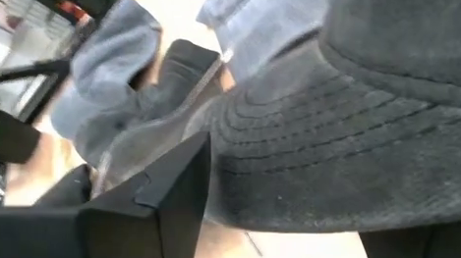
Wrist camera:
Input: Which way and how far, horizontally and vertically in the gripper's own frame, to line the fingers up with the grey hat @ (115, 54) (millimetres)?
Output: left: 183 mm / down: 52 mm
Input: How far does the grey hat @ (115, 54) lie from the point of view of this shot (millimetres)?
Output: approx. 434 mm
